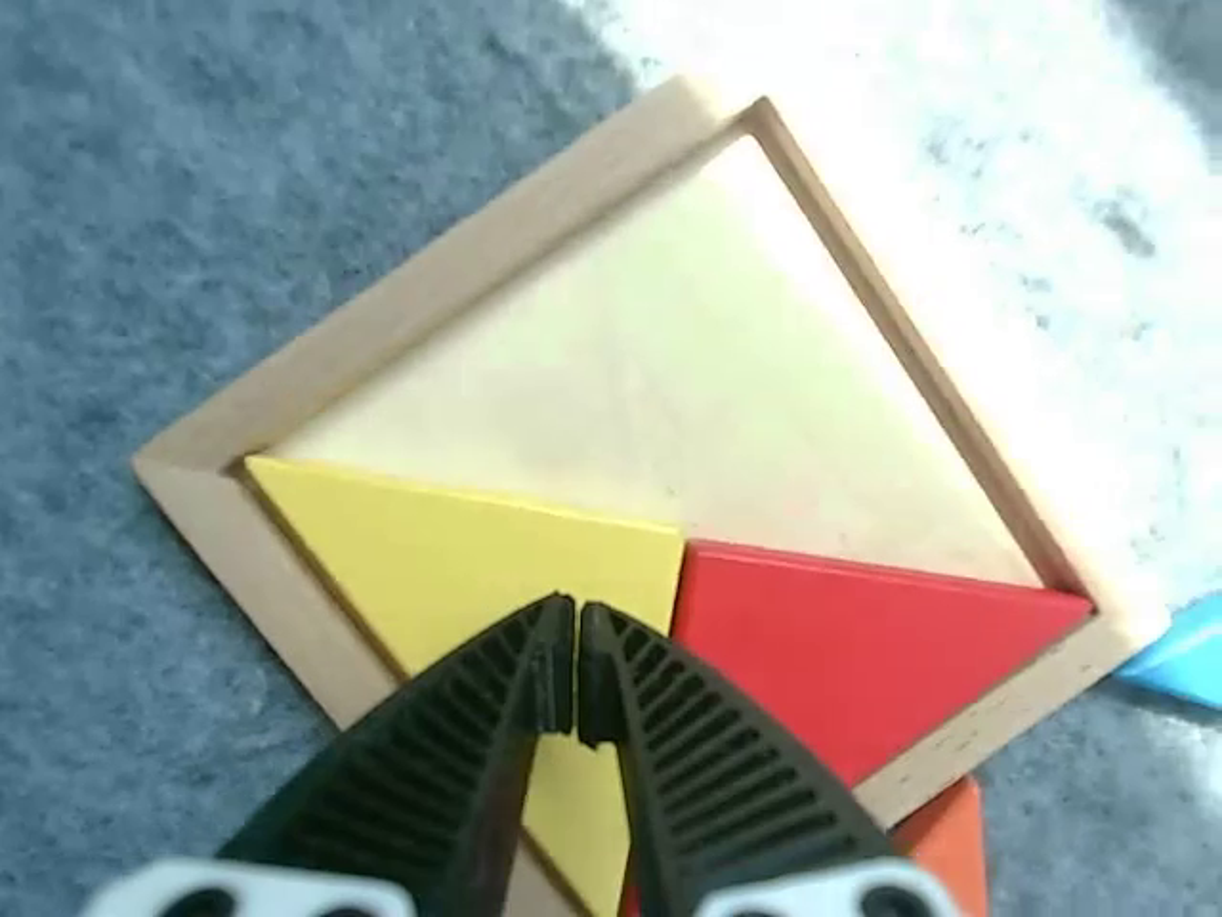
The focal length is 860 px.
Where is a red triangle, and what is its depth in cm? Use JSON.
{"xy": [842, 639], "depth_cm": 14.0}
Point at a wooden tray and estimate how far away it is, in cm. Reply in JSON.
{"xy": [413, 293], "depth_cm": 13.2}
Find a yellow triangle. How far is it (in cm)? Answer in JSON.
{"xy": [451, 556], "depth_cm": 13.4}
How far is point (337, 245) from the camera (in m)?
0.138
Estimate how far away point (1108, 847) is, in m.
0.158
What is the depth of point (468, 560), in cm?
13.4
